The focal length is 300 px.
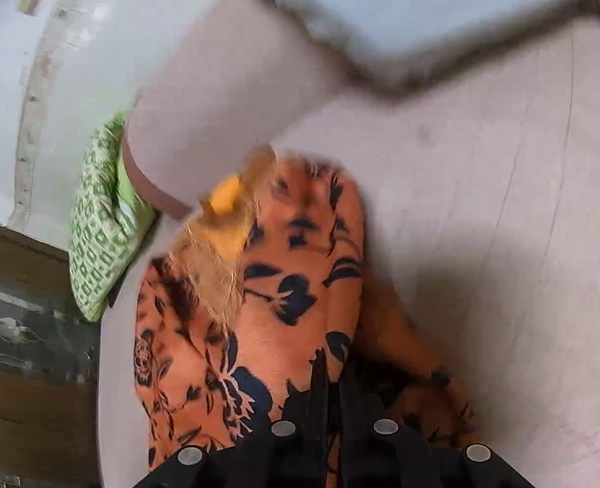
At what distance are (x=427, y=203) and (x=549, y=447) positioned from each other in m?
0.172

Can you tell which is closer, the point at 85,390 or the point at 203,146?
the point at 203,146

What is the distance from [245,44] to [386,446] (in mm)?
433

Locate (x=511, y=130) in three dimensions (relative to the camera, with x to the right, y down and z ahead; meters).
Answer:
(0.146, -0.087, 0.167)

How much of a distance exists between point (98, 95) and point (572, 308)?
95.3 centimetres

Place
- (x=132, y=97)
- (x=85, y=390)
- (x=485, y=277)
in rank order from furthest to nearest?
(x=85, y=390), (x=132, y=97), (x=485, y=277)

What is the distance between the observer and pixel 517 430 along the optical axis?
0.332 feet

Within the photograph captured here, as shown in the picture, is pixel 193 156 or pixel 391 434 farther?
pixel 193 156

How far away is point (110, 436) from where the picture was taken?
0.512 m

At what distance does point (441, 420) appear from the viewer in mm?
127

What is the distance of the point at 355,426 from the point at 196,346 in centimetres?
27.4

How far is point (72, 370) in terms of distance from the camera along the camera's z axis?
2.986 feet

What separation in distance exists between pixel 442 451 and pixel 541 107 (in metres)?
0.229

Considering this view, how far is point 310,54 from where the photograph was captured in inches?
13.20

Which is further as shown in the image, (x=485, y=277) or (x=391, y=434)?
(x=485, y=277)

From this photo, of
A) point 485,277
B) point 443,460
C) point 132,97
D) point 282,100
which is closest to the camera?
point 443,460

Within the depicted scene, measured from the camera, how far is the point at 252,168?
326mm

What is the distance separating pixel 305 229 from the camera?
20.5cm

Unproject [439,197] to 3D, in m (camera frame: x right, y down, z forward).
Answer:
(0.095, -0.035, 0.194)

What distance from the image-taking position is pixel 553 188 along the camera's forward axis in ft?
0.439

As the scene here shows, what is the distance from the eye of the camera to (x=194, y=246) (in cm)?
39.4

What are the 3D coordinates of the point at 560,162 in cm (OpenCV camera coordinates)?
(15.9, -5.9, 13.3)

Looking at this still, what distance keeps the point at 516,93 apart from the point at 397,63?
97 millimetres
